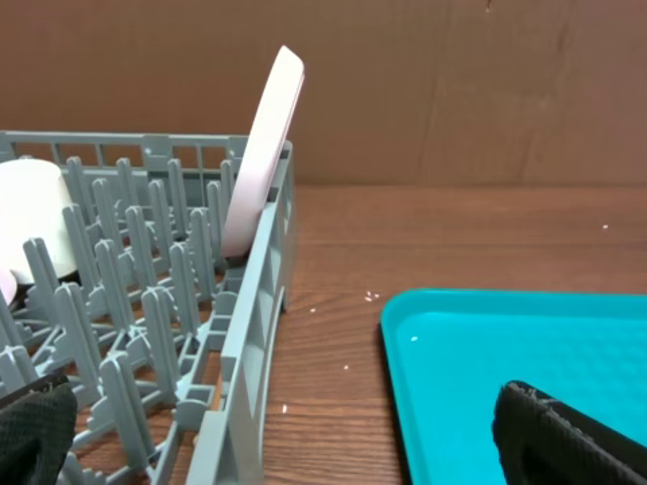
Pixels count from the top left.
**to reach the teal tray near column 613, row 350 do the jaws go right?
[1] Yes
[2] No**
1

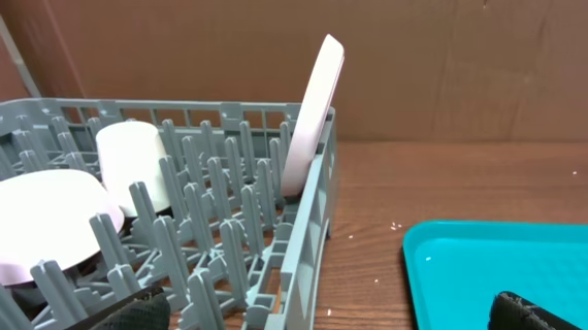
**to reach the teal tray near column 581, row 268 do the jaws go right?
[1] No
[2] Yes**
2

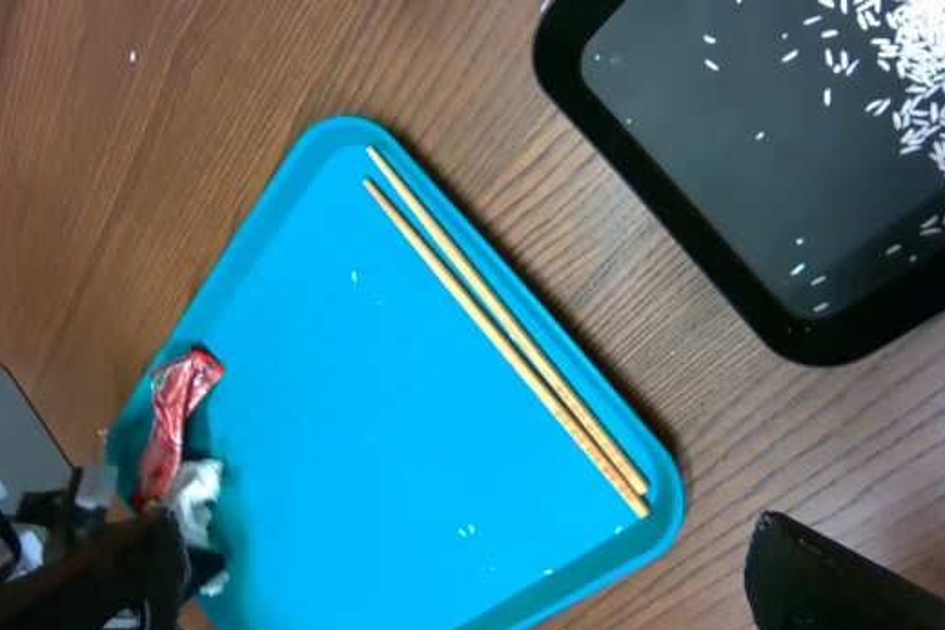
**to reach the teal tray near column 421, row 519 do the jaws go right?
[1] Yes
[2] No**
2

